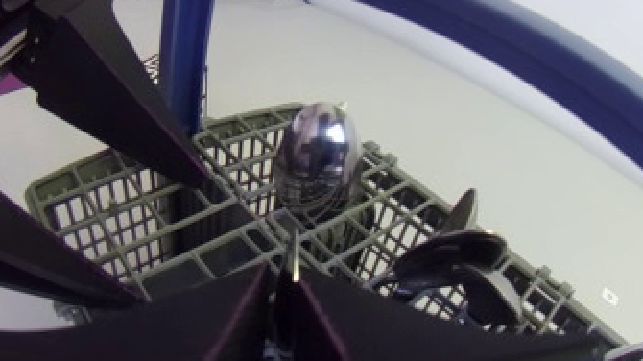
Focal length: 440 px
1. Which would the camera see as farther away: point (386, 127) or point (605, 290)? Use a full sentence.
In this photo, of point (386, 127) and point (605, 290), the more distant one is point (386, 127).
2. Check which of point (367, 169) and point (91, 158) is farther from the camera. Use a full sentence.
Of point (367, 169) and point (91, 158), the more distant from the viewpoint is point (367, 169).
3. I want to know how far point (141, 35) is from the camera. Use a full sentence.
Point (141, 35) is at a depth of 57.7 cm.
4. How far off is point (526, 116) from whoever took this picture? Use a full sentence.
Point (526, 116) sits 57.4 cm from the camera.
